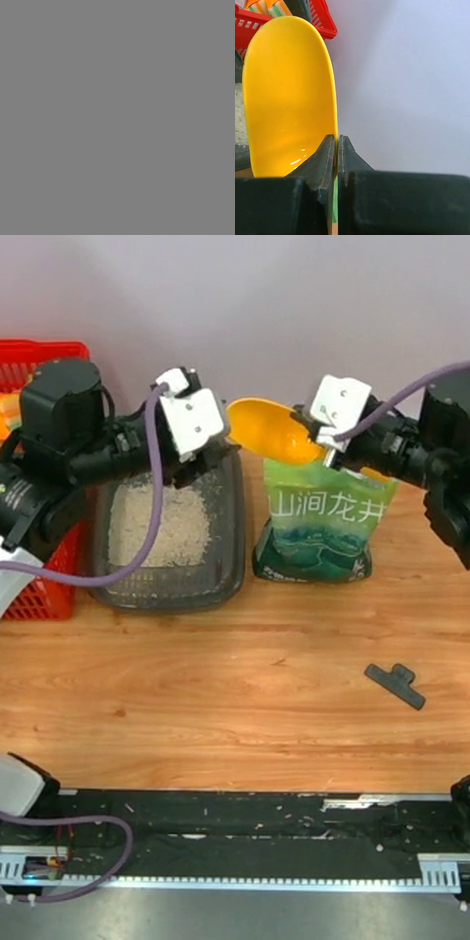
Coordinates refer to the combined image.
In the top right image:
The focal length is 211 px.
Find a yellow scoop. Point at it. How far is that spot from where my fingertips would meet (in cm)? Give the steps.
Where the fingertips would meet: pixel (326, 141), depth: about 14.9 cm
Yellow scoop: pixel (287, 93), depth: about 15.0 cm
Forward = object depth - fingertip depth = 15.0 - 14.9 = 0.1 cm
Right of the fingertips: about -2.8 cm
Down from the fingertips: about -3.4 cm
Straight-line distance = sqrt(forward^2 + right^2 + down^2) = sqrt(0.1^2 + (-2.8)^2 + (-3.4)^2) = 4.4 cm
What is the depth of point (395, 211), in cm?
3.2
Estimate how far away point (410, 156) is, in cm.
54.7
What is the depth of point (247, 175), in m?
0.506
